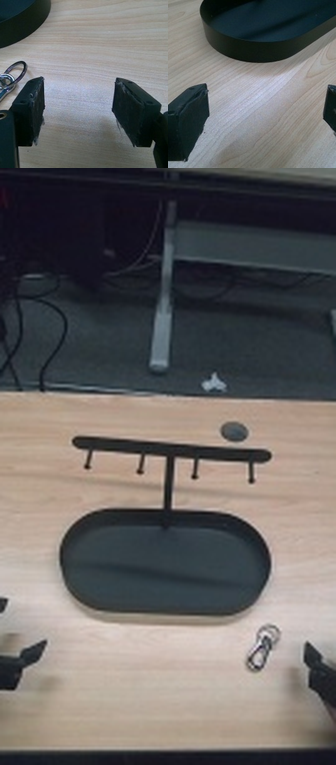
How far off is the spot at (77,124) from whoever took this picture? 12.0 cm
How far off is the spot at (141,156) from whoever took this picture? 10.9 cm
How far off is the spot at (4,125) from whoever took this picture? 5.7 cm
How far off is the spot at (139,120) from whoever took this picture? 7.6 cm
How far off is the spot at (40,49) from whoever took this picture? 16.1 cm
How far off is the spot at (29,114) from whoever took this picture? 6.9 cm
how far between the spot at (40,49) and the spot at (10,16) 7.8 cm
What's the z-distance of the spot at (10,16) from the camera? 19.0 cm
